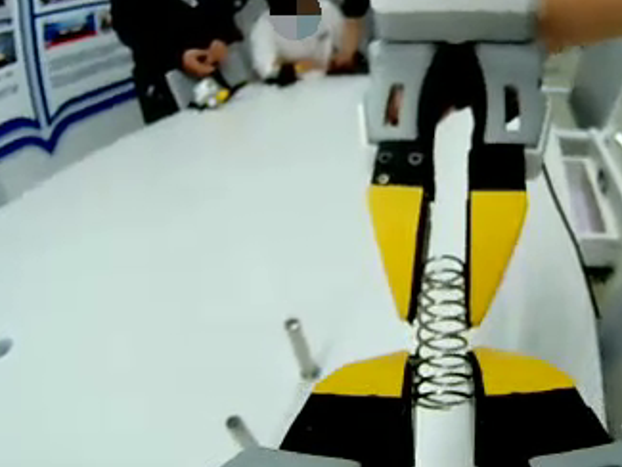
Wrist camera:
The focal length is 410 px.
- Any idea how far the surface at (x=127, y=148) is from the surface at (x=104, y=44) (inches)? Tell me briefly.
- ~60.1 inches
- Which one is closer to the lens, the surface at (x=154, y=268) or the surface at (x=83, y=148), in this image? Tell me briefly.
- It's the surface at (x=154, y=268).
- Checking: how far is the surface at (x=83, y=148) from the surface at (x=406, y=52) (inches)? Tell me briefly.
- ~95.3 inches
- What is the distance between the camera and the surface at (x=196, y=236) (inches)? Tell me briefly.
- Roughly 21.7 inches.
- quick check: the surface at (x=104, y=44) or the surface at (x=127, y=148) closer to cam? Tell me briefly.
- the surface at (x=127, y=148)
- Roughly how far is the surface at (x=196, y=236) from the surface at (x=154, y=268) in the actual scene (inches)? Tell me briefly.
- I'd say 3.2 inches.
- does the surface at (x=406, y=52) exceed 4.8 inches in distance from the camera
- yes
